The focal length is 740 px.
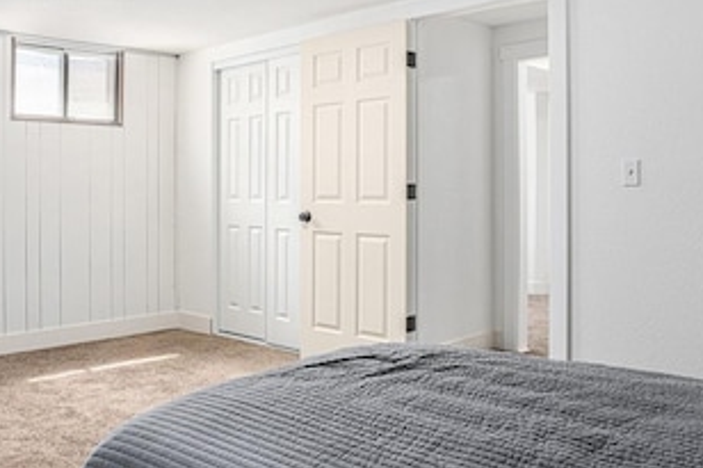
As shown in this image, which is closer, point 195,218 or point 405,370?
point 405,370

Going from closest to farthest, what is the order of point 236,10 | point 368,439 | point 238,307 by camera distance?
point 368,439, point 236,10, point 238,307

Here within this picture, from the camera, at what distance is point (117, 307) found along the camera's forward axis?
5.58 metres

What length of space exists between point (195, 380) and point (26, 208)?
6.03 ft

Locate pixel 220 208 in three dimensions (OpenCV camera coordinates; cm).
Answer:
(-104, -20, 572)

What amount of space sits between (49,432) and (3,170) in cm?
225

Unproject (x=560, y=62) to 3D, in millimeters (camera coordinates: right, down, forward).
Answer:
(1015, -850, 3709)

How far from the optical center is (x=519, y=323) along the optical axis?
205 inches

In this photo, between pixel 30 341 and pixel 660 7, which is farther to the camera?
pixel 30 341

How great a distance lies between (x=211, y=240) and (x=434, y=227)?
6.40 ft

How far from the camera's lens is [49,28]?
15.7 feet

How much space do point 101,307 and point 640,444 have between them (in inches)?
182

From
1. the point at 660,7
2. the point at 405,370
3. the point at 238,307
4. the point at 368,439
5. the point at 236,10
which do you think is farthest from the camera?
the point at 238,307

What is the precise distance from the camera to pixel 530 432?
1656 millimetres

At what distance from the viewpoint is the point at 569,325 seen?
12.2ft

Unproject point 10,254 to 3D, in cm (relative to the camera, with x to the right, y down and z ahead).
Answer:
(-238, 14, 495)

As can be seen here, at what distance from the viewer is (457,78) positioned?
15.9ft

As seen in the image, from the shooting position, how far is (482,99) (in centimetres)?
510

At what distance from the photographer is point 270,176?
5357mm

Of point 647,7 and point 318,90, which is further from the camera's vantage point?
point 318,90

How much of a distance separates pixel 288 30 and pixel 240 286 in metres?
1.95

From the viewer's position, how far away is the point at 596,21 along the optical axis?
3.59 meters

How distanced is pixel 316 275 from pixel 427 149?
1.09 meters
